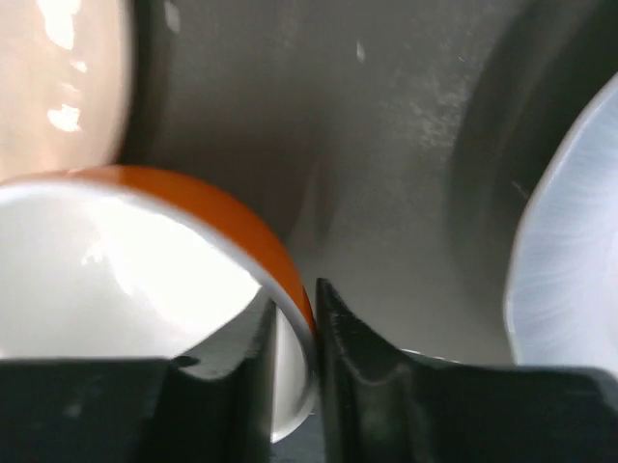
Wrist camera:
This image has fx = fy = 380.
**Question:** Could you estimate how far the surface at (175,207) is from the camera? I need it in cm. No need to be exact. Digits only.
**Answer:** 10

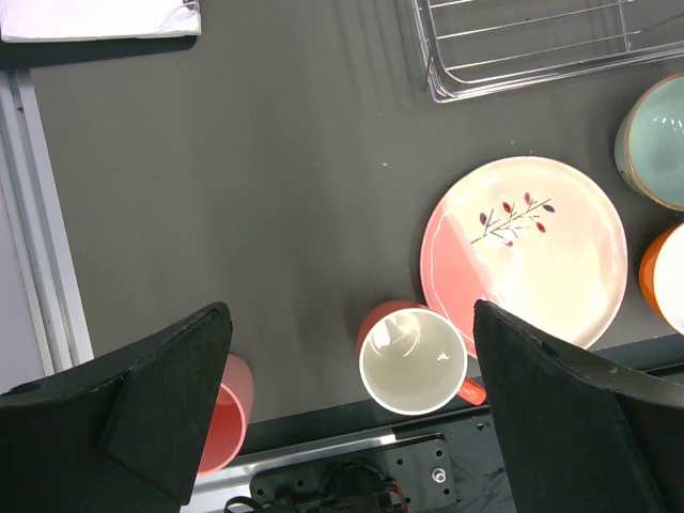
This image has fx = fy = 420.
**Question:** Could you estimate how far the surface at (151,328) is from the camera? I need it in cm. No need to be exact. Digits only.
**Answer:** 41

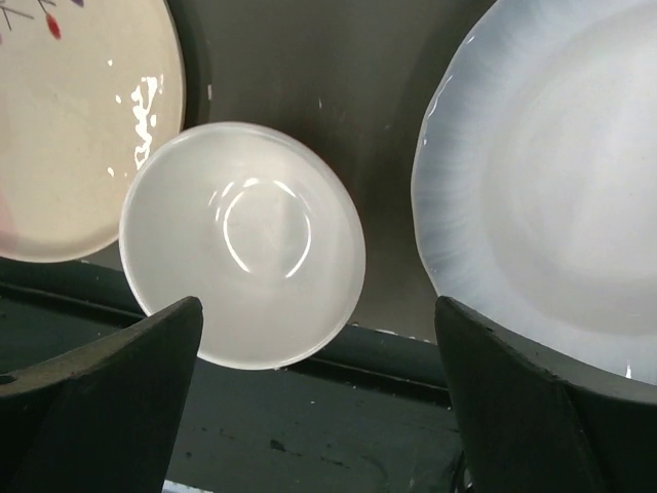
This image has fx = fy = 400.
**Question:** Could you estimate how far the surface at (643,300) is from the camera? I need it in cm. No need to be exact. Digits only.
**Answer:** 20

